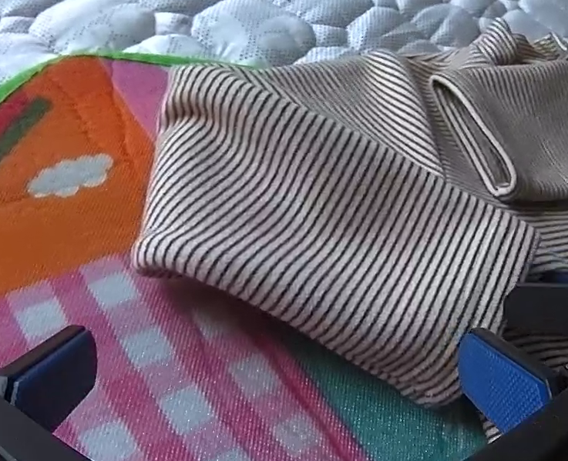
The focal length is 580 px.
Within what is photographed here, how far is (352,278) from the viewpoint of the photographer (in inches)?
8.27

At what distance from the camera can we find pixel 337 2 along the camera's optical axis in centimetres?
38.1

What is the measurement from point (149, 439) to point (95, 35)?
0.233m

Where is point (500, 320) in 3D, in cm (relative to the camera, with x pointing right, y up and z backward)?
(8.2, -3.5, -20.6)

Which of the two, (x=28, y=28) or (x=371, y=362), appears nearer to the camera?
(x=371, y=362)

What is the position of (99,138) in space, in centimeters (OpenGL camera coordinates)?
(-8.6, 4.3, -25.9)

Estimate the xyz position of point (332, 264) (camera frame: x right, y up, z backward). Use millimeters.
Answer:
(18, -13, -214)

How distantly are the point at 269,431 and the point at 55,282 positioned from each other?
0.099m

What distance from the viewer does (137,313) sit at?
0.215 meters

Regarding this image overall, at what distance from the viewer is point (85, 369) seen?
5.14 inches

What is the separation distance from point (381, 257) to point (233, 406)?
0.260 feet

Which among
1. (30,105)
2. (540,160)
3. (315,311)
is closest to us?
(315,311)

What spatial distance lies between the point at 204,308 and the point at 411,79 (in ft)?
0.590

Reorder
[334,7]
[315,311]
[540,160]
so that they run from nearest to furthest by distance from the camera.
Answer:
[315,311] → [540,160] → [334,7]

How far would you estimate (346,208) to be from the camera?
8.86 inches

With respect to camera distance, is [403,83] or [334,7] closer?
[403,83]

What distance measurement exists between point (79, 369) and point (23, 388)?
27 mm

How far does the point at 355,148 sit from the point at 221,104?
0.059m

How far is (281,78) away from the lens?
304mm

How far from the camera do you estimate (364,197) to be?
8.89 inches

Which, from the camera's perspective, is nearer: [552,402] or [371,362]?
[552,402]

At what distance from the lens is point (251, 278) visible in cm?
19.5

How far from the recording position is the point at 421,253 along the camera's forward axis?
0.721ft
